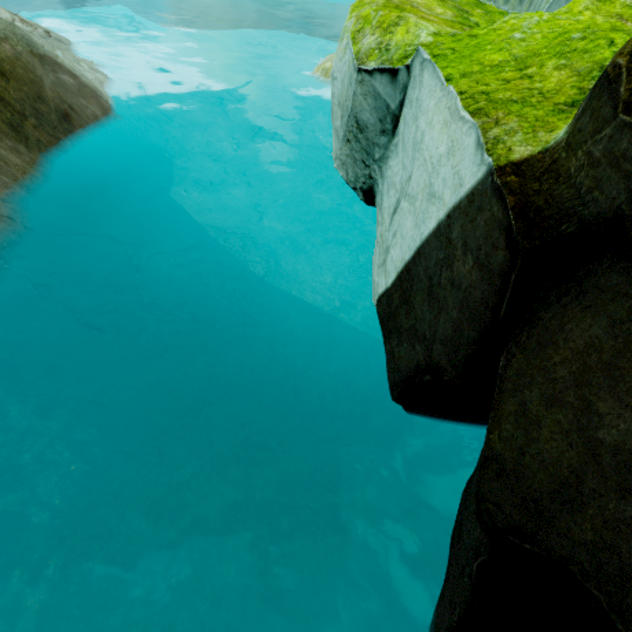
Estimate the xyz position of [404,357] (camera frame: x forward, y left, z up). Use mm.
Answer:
(3267, -671, -321)

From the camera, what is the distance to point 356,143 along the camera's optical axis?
152 inches

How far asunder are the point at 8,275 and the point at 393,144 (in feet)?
13.8

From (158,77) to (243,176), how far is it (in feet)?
13.3

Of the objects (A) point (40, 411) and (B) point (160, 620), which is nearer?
(B) point (160, 620)

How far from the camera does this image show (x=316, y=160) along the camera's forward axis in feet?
27.3

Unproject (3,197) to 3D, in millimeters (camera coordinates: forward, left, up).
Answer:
(5528, 3765, 1421)

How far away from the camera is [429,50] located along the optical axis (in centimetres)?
283

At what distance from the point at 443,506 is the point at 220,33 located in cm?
1335

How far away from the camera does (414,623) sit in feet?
10.5

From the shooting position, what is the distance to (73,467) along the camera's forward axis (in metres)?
3.65

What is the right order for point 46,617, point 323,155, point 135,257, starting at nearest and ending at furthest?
point 46,617
point 135,257
point 323,155

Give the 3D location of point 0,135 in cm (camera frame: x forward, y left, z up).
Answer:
(587, 401, 229)

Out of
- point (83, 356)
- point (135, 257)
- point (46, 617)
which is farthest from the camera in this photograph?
point (135, 257)

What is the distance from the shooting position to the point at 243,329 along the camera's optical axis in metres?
5.16

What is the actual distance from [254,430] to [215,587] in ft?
4.46

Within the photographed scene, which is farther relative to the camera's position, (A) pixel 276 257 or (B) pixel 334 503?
(A) pixel 276 257

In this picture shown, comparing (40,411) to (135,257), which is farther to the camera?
(135,257)

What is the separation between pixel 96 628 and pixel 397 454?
272 cm

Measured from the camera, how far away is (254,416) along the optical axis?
4.34 metres

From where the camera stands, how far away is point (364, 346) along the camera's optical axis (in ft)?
16.8

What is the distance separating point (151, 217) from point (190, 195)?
0.86m

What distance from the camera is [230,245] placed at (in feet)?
20.1
